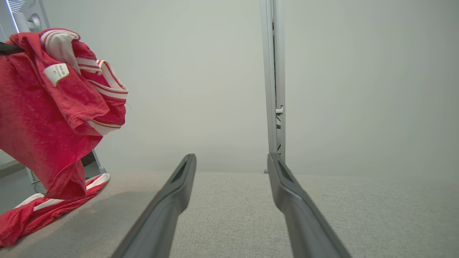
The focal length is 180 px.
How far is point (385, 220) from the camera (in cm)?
27.4
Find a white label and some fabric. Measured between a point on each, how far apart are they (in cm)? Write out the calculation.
White label: at (56, 72), depth ≈ 22.7 cm
Fabric: at (38, 210), depth ≈ 35.7 cm
Gap across the image ≈ 29.6 cm
Depth gap = 35.7 - 22.7 = 13.0 cm
Straight-line distance = √(gap across the image² + depth gap²) = √(29.6² + 13.0²) = 32.3 cm
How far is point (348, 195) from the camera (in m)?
0.35
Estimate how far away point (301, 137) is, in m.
0.69
